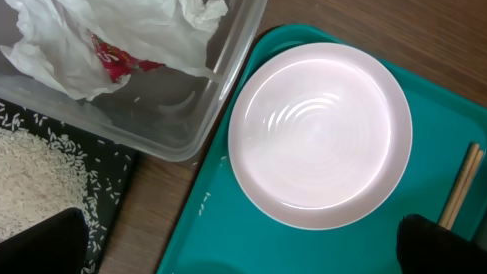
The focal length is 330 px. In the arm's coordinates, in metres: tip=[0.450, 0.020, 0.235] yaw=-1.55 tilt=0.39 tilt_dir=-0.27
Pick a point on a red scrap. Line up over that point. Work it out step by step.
Red scrap: pixel (118, 57)
Going straight down, the gripper lands at: (217, 127)
Offset right in the picture ≈ -0.081 m
Offset up in the picture ≈ 0.064 m
Picture right, in the arm's axes = (cos(yaw), sin(yaw)) = (cos(-1.55), sin(-1.55)) = (0.021, -1.000)
Picture up, in the arm's axes = (-sin(yaw), cos(yaw)) = (1.000, 0.021)
Move = offset right × picture right + offset up × picture up = -0.081 × (0.021, -1.000) + 0.064 × (1.000, 0.021) = (0.062, 0.082) m
Target = tip + move = (0.450, 0.020) + (0.062, 0.082) = (0.512, 0.102) m
Distance to move = √(0.062² + 0.082²) = 0.103 m
Lined up before moving (within 0.02 m)? 0.103 ≥ 0.02, so no
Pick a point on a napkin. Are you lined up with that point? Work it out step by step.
Napkin: pixel (103, 12)
Going straight down, the gripper lands at: (217, 127)
Offset right in the picture ≈ -0.090 m
Offset up in the picture ≈ 0.097 m
Picture right, in the arm's axes = (cos(yaw), sin(yaw)) = (cos(-1.55), sin(-1.55)) = (0.021, -1.000)
Picture up, in the arm's axes = (-sin(yaw), cos(yaw)) = (1.000, 0.021)
Move = offset right × picture right + offset up × picture up = -0.090 × (0.021, -1.000) + 0.097 × (1.000, 0.021) = (0.095, 0.092) m
Target = tip + move = (0.450, 0.020) + (0.095, 0.092) = (0.545, 0.112) m
Distance to move = √(0.095² + 0.092²) = 0.132 m
Lined up (within 0.02 m)? 0.132 ≥ 0.02, so no
